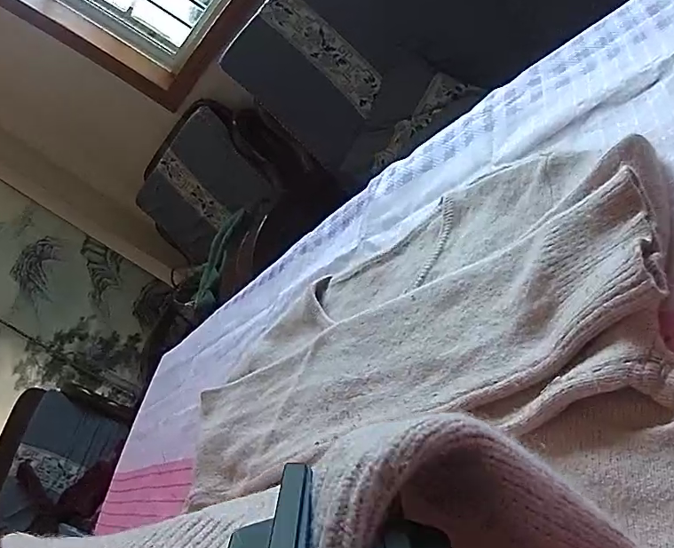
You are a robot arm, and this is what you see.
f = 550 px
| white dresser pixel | not in frame |
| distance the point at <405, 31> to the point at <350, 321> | 101 centimeters |
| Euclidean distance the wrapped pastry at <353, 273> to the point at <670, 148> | no wrapped pastry in this image |
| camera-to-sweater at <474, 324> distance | 30 centimeters |
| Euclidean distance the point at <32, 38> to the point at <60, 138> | 49 centimeters |
